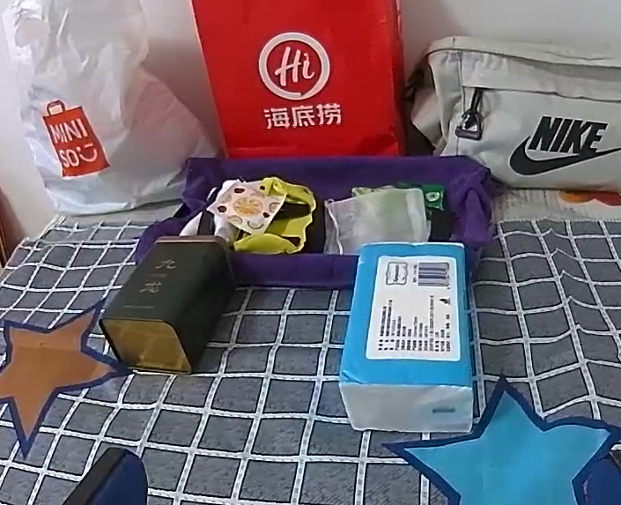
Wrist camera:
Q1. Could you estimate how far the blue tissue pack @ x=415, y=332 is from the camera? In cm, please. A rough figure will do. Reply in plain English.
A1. 37 centimeters or so.

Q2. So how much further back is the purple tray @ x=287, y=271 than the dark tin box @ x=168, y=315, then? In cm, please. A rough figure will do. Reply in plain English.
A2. Roughly 9 centimeters farther from the camera.

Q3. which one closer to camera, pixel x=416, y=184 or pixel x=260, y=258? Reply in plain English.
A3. Pixel x=260, y=258 sits closer.

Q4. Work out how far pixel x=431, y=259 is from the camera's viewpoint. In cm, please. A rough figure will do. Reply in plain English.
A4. About 44 centimeters.

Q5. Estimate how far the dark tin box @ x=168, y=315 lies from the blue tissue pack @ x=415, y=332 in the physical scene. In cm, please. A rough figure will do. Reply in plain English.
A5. About 19 centimeters.

